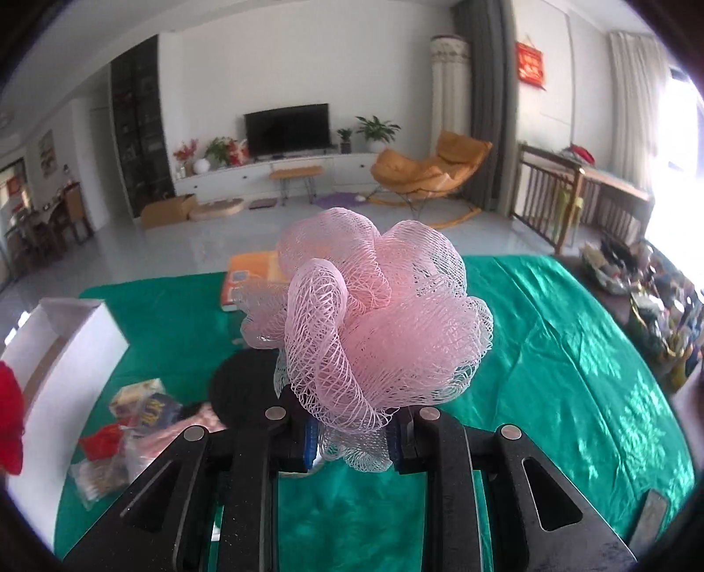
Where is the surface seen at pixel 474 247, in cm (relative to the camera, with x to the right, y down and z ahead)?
(84.3, -29.7, 164.6)

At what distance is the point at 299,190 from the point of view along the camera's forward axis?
254.7 cm

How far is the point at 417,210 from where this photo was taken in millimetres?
2056

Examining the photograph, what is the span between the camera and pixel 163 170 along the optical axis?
232.8cm

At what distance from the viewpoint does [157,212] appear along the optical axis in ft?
7.569

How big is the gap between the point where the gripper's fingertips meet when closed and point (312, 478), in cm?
17.7

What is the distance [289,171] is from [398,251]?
2565 millimetres

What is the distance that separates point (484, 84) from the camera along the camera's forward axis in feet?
5.391

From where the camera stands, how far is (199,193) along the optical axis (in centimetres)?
250.9

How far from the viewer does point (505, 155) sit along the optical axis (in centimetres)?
183.9

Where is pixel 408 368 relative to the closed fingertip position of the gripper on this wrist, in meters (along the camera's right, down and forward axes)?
(0.019, -0.011, -0.042)

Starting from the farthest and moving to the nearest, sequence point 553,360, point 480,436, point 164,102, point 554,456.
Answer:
1. point 164,102
2. point 553,360
3. point 554,456
4. point 480,436

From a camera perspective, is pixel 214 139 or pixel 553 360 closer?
pixel 553 360

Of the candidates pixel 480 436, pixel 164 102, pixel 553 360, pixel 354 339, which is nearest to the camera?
pixel 480 436

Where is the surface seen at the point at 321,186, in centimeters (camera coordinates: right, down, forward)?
(-25.8, -104.5, 254.9)

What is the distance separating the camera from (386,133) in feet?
7.709

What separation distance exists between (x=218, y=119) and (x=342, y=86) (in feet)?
4.282

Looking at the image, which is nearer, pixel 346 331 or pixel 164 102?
pixel 346 331

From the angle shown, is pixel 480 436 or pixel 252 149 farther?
pixel 252 149

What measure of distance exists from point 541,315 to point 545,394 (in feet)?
0.553

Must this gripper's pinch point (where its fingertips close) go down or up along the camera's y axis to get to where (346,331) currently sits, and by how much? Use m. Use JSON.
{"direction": "up", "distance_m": 0.022}

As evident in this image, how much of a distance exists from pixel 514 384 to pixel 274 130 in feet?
9.304

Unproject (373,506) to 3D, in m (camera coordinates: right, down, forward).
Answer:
(0.024, 0.200, 0.195)

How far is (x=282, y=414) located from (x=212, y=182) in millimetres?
3004

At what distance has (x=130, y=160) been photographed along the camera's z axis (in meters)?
2.169

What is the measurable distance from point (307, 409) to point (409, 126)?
9.519ft

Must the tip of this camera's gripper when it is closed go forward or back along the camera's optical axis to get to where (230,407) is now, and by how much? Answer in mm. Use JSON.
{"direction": "forward", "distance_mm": 37}
